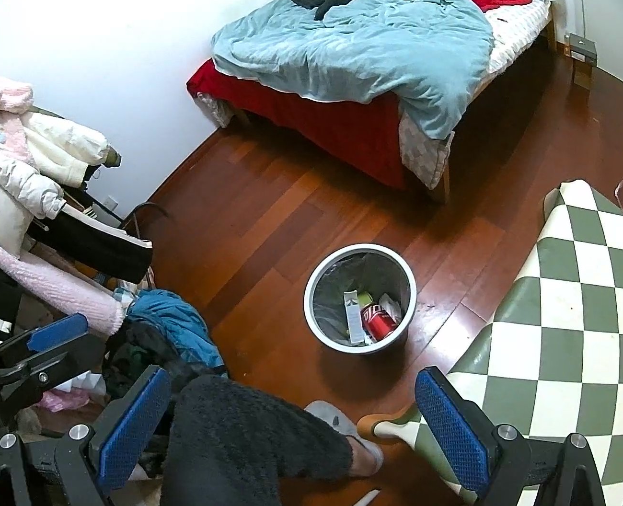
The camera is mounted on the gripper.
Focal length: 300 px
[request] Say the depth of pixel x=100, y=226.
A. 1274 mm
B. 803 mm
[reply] B. 803 mm
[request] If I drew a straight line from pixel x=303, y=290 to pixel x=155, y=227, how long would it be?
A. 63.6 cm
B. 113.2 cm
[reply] B. 113.2 cm
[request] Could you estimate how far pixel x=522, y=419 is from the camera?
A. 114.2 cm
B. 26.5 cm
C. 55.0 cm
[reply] B. 26.5 cm
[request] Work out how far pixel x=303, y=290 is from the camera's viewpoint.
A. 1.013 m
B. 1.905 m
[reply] A. 1.013 m
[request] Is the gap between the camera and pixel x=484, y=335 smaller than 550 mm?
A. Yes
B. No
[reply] A. Yes
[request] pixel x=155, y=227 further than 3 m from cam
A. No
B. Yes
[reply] A. No
